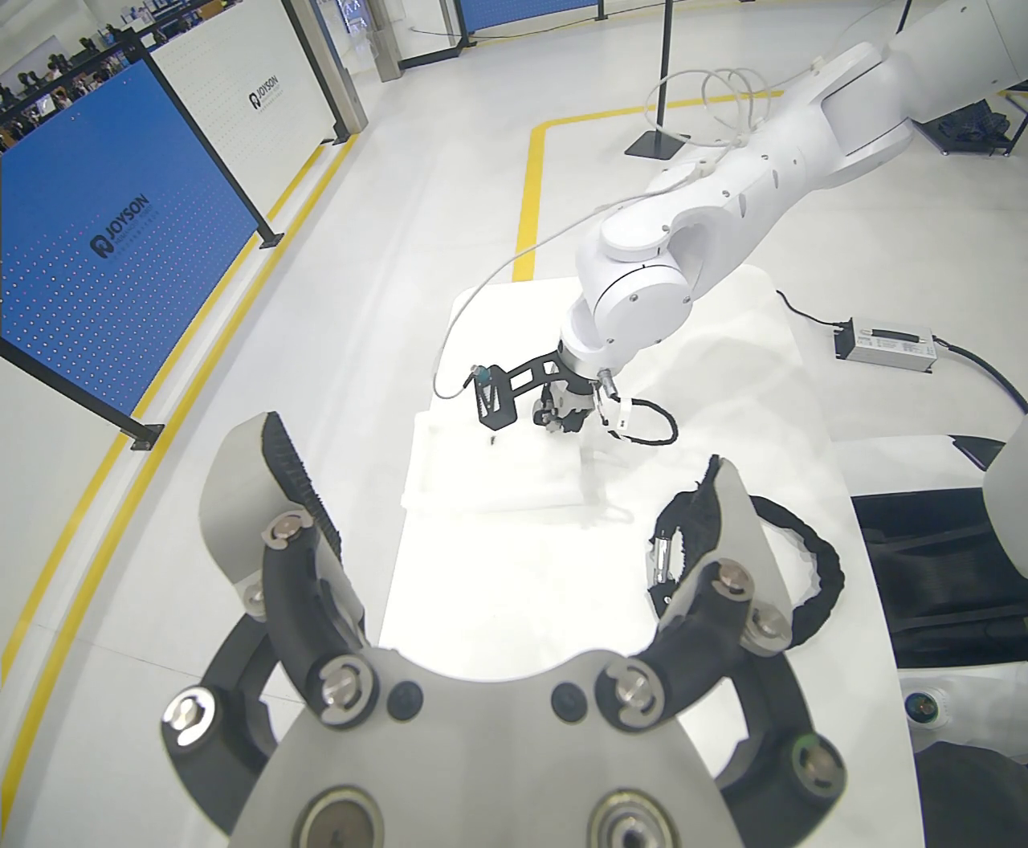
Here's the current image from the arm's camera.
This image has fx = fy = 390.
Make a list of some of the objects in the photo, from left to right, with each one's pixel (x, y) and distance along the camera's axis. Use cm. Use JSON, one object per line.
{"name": "black metal stand", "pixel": [136, 50], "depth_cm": 157.0}
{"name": "white partition panel", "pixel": [244, 75], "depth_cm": 221.6}
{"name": "white partition panel", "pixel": [421, 27], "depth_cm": 377.1}
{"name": "black metal stand", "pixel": [652, 144], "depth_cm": 216.6}
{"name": "silver power adapter", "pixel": [858, 339], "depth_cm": 117.6}

